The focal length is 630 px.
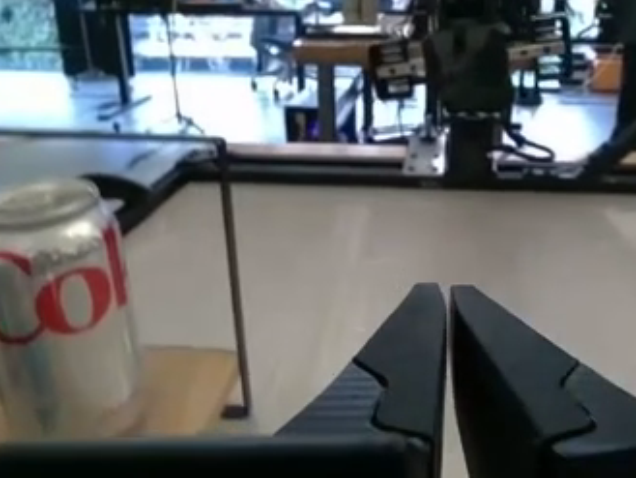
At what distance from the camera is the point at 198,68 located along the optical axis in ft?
12.988

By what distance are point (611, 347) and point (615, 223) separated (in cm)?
24.8

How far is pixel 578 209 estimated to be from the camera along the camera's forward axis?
0.690 m

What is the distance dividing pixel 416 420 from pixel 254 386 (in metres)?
0.389

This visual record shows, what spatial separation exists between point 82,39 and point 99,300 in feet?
13.239

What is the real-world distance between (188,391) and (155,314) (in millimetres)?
173

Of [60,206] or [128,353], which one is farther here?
[128,353]

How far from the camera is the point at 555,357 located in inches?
2.94

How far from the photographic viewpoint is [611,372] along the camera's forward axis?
1.400 ft

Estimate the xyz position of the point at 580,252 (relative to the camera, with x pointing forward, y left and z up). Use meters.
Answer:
(0.594, -0.260, -0.014)

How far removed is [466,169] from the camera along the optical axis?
0.742 metres

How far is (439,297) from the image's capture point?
99mm

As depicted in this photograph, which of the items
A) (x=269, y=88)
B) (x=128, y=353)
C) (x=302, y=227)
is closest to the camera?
(x=128, y=353)

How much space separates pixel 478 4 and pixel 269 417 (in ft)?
1.445

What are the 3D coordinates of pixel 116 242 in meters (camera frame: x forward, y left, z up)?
(0.303, 0.092, -0.001)

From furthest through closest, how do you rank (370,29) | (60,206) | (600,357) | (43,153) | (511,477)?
(43,153) > (370,29) > (600,357) > (60,206) > (511,477)

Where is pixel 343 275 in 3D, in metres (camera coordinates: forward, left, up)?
(0.575, -0.025, -0.033)

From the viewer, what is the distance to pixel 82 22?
3.831m

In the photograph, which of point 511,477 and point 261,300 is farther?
point 261,300

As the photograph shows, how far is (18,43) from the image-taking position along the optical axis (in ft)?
13.030

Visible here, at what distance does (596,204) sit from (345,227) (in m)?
0.298

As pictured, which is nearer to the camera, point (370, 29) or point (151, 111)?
point (370, 29)

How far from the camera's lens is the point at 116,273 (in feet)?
0.992
